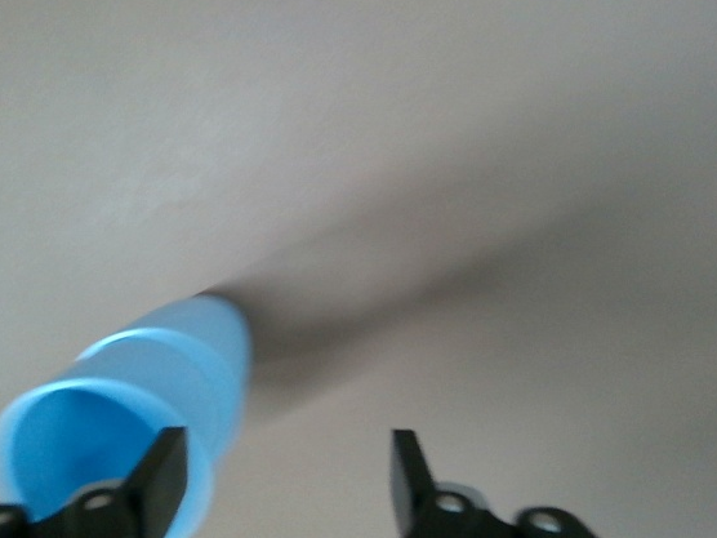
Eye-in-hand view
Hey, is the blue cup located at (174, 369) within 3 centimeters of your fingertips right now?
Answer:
No
